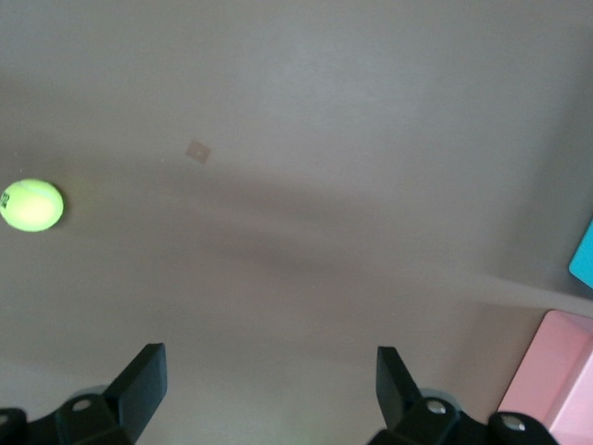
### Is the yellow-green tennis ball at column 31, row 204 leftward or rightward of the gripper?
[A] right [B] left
[B] left

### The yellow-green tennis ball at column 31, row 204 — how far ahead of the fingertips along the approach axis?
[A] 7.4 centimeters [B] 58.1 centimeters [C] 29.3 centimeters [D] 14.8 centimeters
[C] 29.3 centimeters

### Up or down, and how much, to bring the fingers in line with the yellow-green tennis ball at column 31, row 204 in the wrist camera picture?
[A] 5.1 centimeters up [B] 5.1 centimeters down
[A] 5.1 centimeters up

